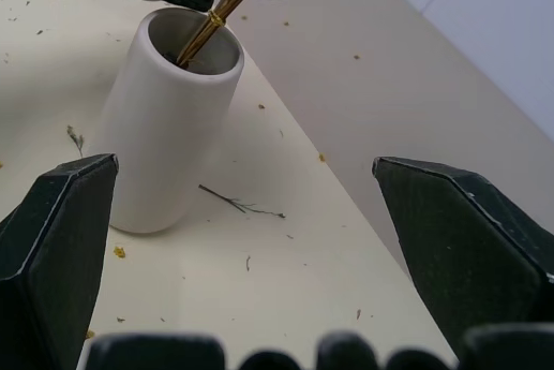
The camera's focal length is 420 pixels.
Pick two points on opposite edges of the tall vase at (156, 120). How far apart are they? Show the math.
Physical size ≈ 6.8 cm
Opposite edges: (106, 99), (213, 144)
Apparent size = √((213 - 106)² + (144 - 99)²) = 116 px
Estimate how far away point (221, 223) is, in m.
0.330
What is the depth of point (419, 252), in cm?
8.4
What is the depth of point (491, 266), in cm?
6.5
